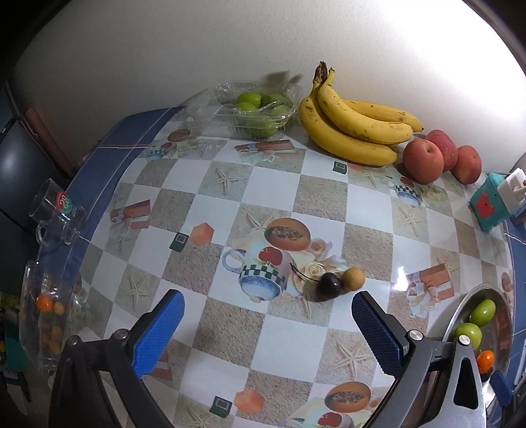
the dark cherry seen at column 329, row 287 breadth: 2.8 centimetres
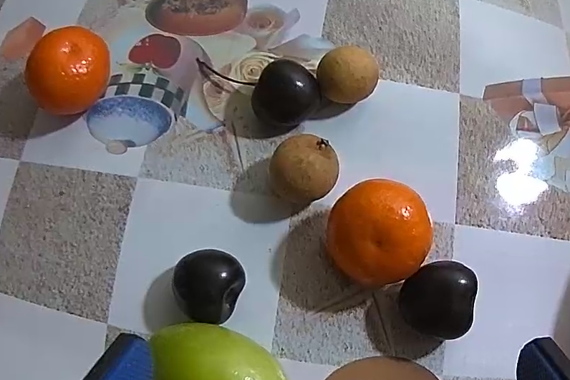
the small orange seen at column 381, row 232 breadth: 3.7 centimetres
